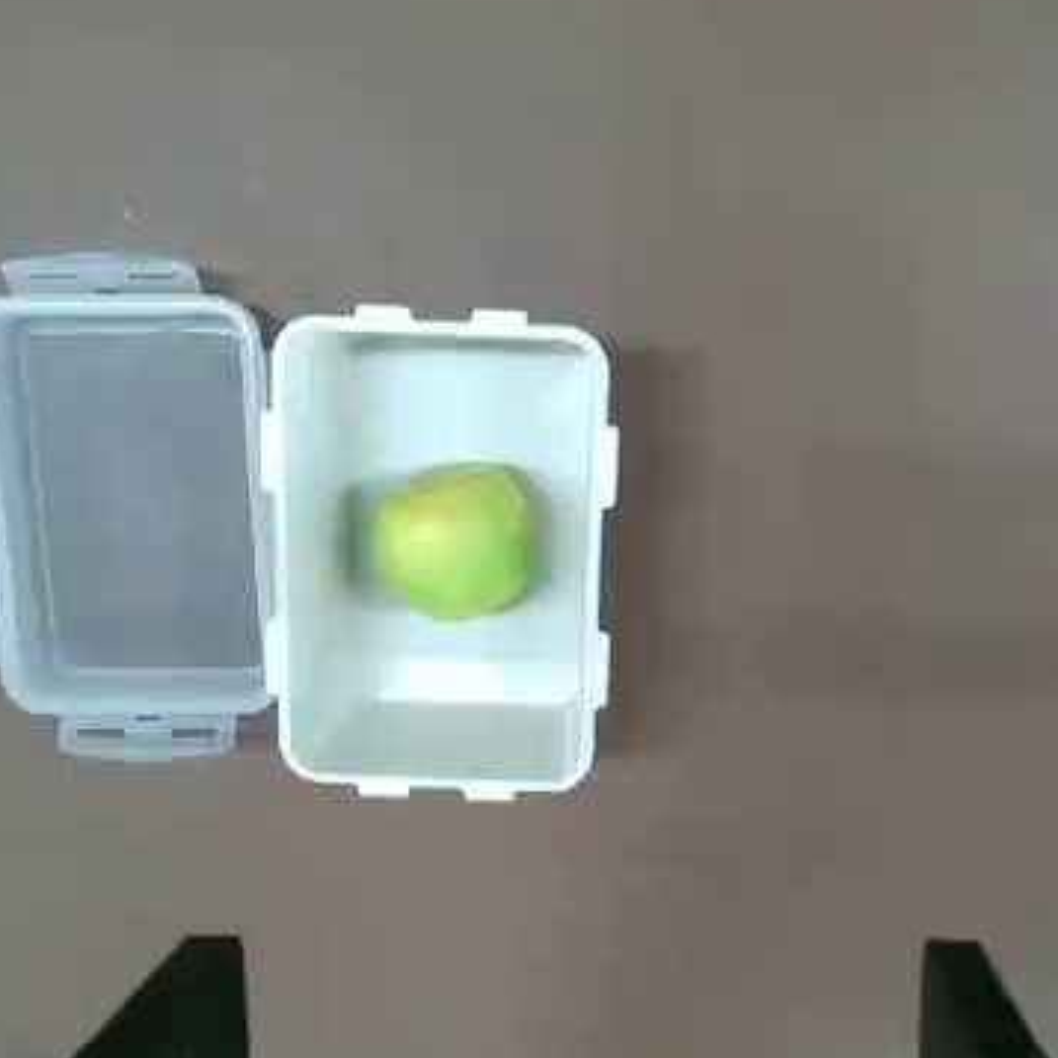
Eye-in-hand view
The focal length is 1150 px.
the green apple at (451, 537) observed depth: 526 mm
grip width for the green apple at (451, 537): 76 mm
